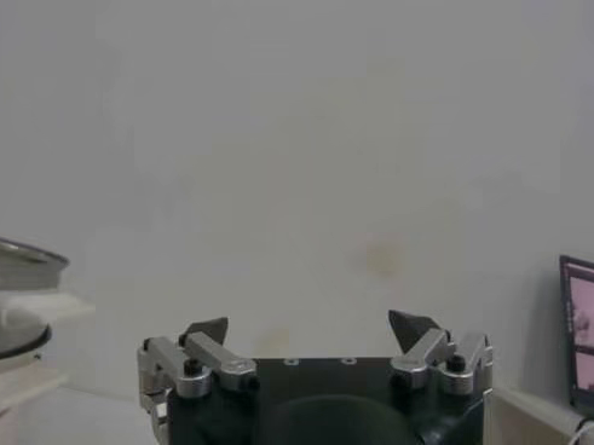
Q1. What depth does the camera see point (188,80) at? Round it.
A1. 71 centimetres

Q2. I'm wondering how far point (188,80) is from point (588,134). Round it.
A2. 76 centimetres

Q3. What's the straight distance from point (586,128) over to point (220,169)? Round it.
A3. 70 centimetres

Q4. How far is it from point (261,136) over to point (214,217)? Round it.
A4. 17 centimetres

